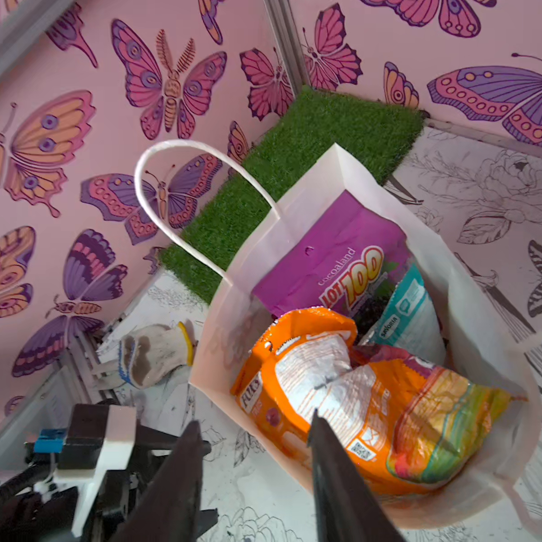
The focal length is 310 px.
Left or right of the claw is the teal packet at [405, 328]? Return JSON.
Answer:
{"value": "right"}
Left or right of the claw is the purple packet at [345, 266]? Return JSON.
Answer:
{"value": "right"}
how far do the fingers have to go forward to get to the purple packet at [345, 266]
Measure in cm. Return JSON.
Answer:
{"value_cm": 16.1}
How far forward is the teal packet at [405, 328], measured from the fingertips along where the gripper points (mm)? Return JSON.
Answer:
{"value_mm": 130}
